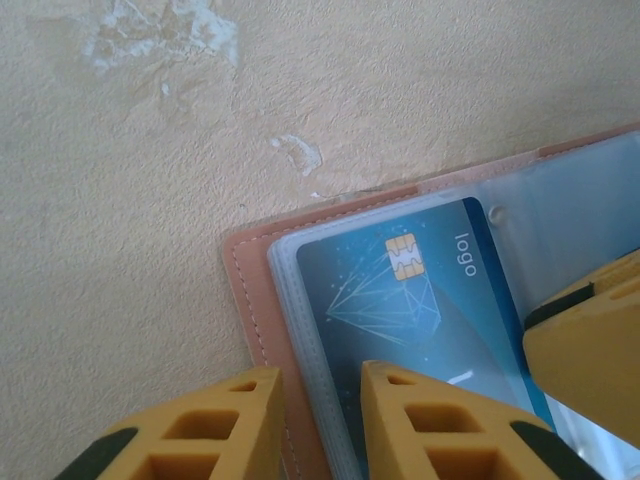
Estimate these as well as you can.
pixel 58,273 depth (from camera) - 0.097 metres
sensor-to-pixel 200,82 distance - 0.109 metres
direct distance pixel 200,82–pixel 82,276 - 0.061 metres
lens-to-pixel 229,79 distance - 0.111 metres
